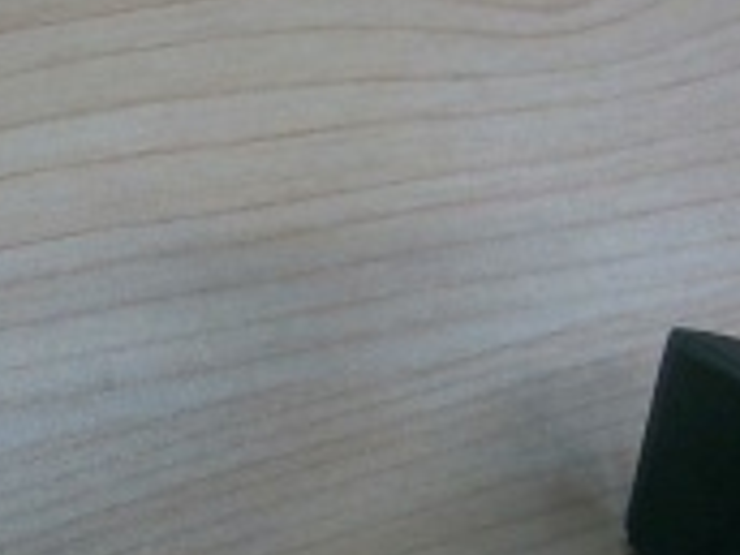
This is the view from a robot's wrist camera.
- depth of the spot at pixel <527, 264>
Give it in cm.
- 12.2 cm
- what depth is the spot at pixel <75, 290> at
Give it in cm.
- 10.7 cm
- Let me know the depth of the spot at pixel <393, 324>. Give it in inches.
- 4.5 in
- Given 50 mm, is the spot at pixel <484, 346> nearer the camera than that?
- No
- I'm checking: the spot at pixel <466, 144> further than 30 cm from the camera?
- No
